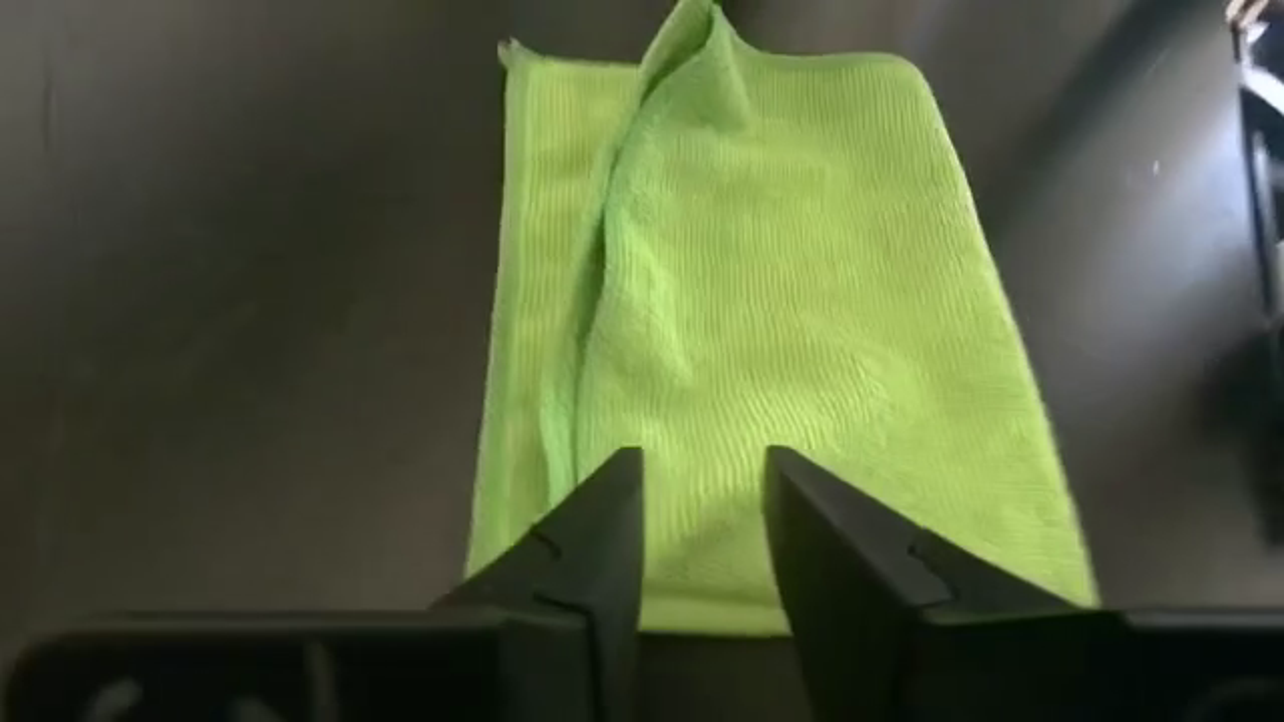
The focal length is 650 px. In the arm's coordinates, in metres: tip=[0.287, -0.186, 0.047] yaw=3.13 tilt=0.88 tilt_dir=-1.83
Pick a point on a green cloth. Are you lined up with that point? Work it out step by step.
Green cloth: at (751, 303)
Going straight down, the gripper lands at: (622, 556)
Error right in the picture ~ 0.032 m
Error up in the picture ~ 0.067 m
Picture right, in the arm's axes = (cos(yaw), sin(yaw)) = (cos(3.13), sin(3.13)) = (-1.000, 0.012)
Picture up, in the arm's axes = (-sin(yaw), cos(yaw)) = (-0.012, -1.000)
Move = error right * picture right + error up * picture up = 0.032 * (-1.000, 0.012) + 0.067 * (-0.012, -1.000) = (-0.033, -0.067) m
New position = tip + move = (0.287, -0.186) + (-0.033, -0.067) = (0.254, -0.253) m
Length of the move = sqrt((-0.033)**2 + (-0.067)**2) = 0.075 m
Lined up (within 0.02 m)? 0.075 >= 0.02, so no
